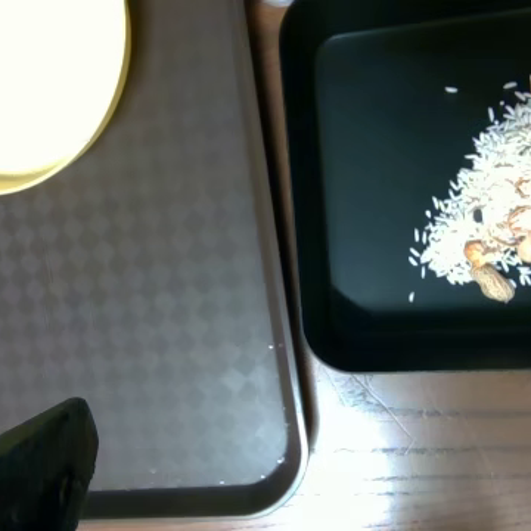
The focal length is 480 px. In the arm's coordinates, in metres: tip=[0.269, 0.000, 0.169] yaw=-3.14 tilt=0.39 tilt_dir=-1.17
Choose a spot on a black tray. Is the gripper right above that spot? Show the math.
Black tray: pixel (373, 53)
Where the gripper would land: (372, 302)
Offset right in the image ≈ -0.002 m
Offset up in the image ≈ 0.136 m
Image right, in the arm's axes = (cos(yaw), sin(yaw)) = (cos(-3.14), sin(-3.14)) = (-1.000, -0.002)
Image up, in the arm's axes = (-sin(yaw), cos(yaw)) = (0.002, -1.000)
Move = offset right × image right + offset up × image up = -0.002 × (-1.000, -0.002) + 0.136 × (0.002, -1.000) = (0.002, -0.136) m
Goal = tip + move = (0.269, 0.000) + (0.002, -0.136) = (0.271, -0.136) m
Length of the move = √(0.002² + (-0.136)²) = 0.136 m
Lined up (within 0.02 m)? 0.136 ≥ 0.02, so no
